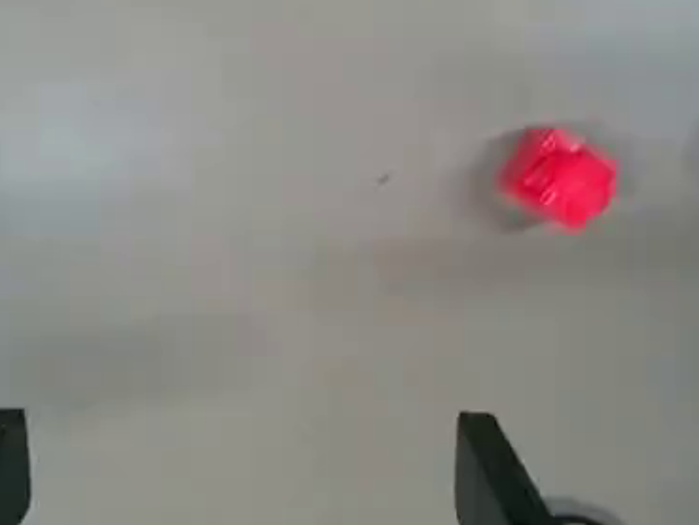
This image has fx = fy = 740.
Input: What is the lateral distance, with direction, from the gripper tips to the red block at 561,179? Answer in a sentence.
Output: The left/right gap between the gripper fingers and the red block at 561,179 measures 11.6 cm to the right.
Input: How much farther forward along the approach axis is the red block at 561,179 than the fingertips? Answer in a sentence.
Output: The axial distance from the jaws to the red block at 561,179 is 14.5 cm.
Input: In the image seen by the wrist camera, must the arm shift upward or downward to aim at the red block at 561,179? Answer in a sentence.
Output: For the jaws to point directly at the red block at 561,179, the camera frame direction is up.
